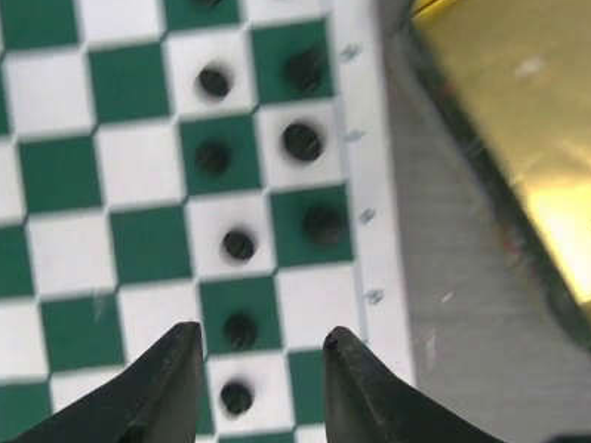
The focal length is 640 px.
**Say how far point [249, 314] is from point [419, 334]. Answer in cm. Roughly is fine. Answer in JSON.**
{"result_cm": 8}

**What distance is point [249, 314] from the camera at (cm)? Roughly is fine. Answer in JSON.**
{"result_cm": 29}

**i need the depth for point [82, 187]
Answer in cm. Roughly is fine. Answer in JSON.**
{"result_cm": 29}

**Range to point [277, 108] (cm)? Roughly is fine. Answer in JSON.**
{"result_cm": 29}

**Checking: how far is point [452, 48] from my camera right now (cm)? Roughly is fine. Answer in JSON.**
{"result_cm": 29}

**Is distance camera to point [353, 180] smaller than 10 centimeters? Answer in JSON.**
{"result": false}

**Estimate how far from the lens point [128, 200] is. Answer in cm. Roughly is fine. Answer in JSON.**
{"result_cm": 29}

